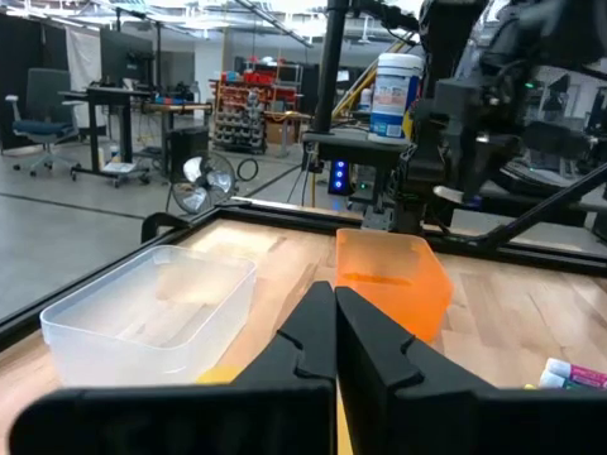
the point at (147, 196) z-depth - 365 centimetres
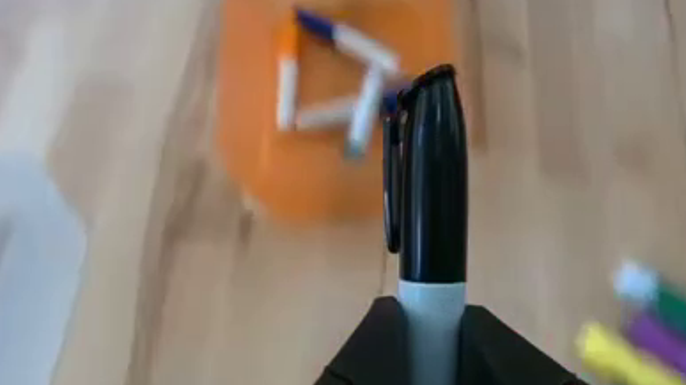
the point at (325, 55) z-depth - 39 centimetres
